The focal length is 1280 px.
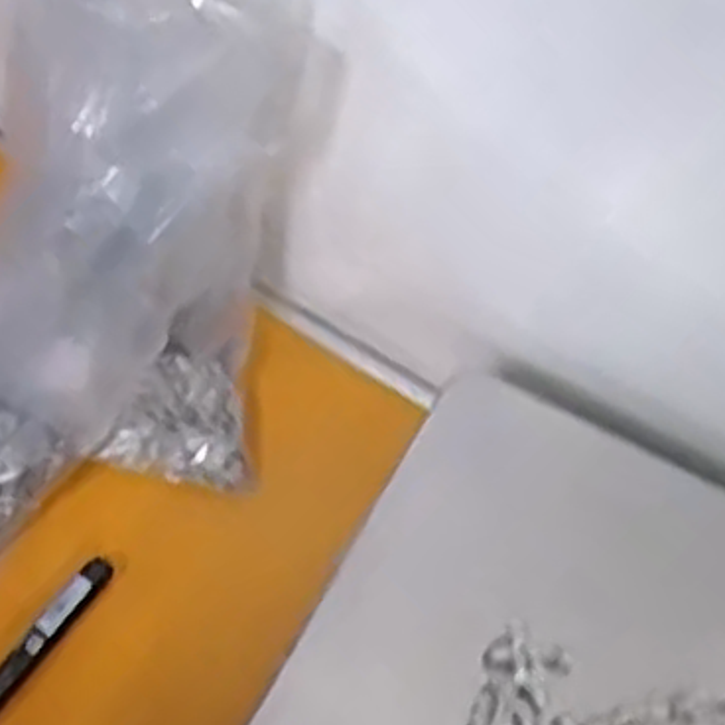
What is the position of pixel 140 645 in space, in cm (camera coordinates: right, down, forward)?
(-10.7, 13.7, 60.6)

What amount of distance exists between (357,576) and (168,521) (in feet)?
0.488

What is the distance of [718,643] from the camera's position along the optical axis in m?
0.524

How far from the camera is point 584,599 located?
52.8cm

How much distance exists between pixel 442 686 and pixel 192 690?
0.155 meters

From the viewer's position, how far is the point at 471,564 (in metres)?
0.529

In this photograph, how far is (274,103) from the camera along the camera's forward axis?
1.931ft

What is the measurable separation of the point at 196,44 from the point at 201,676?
0.291 m

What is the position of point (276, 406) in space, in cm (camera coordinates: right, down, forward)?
(-4.5, 2.3, 66.1)

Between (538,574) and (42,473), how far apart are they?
0.788 feet

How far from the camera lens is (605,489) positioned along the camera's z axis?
1.809 ft

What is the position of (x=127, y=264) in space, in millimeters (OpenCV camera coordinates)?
(-112, -46, 609)

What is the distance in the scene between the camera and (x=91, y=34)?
557mm

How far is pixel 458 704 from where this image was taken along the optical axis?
500 mm

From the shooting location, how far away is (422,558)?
20.73 inches

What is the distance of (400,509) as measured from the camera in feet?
1.759
